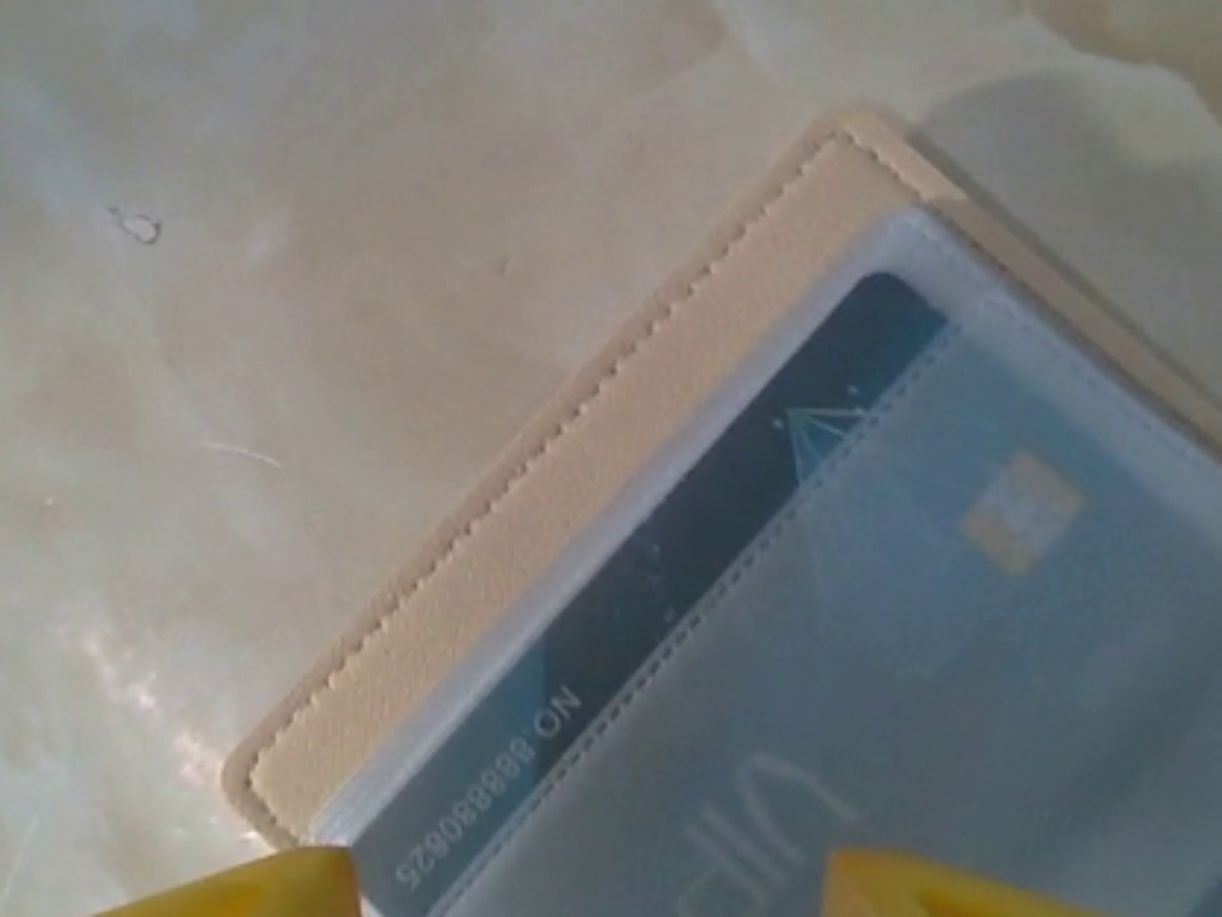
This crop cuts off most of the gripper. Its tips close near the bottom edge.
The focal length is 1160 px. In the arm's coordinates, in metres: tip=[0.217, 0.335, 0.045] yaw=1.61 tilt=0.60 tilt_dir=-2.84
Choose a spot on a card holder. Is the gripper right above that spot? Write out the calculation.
Card holder: pixel (873, 554)
Going straight down, the gripper lands at: (631, 851)
Offset right in the picture ≈ 0.024 m
Offset up in the picture ≈ 0.029 m
Picture right, in the arm's axes = (cos(yaw), sin(yaw)) = (cos(1.61), sin(1.61)) = (-0.039, 0.999)
Picture up, in the arm's axes = (-sin(yaw), cos(yaw)) = (-0.999, -0.039)
Move = offset right × picture right + offset up × picture up = 0.024 × (-0.039, 0.999) + 0.029 × (-0.999, -0.039) = (-0.030, 0.023) m
New position = tip + move = (0.217, 0.335) + (-0.030, 0.023) = (0.187, 0.358) m
Length of the move = √((-0.030)² + 0.023²) = 0.038 m
Lined up (within 0.02 m)? 0.038 ≥ 0.02, so no
